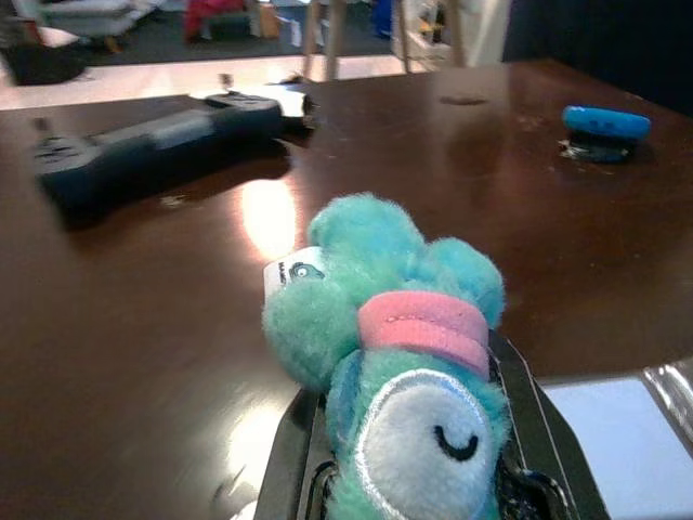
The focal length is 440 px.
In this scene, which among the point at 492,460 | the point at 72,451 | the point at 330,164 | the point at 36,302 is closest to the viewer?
the point at 492,460

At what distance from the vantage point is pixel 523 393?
0.249 feet

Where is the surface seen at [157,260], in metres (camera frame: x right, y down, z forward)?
(-0.117, 0.001, 0.267)

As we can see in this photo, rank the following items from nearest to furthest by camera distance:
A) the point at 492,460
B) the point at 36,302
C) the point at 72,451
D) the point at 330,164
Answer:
the point at 492,460 → the point at 72,451 → the point at 36,302 → the point at 330,164

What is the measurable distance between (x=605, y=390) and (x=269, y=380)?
0.150 metres

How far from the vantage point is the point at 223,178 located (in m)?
0.348

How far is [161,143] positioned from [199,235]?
0.107m

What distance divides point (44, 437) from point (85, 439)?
16 mm

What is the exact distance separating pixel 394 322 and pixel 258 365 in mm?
144

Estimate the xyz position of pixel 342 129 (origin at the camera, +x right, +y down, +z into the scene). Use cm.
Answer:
(-0.8, -12.6, 43.0)

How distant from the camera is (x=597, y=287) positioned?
249mm

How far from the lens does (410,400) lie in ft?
0.214

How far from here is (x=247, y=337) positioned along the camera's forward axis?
21.8cm

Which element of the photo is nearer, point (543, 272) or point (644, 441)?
point (644, 441)

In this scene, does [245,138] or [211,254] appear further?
[245,138]

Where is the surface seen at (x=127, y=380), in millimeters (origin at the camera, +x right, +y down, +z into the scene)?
(-101, 55, 198)

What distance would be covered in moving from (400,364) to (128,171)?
0.325 m

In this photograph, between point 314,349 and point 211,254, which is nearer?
point 314,349

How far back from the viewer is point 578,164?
37.7cm

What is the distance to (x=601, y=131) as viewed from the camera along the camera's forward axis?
380mm

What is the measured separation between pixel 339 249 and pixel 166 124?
310mm

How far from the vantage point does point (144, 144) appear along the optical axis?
0.336m

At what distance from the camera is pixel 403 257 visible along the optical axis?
0.316ft
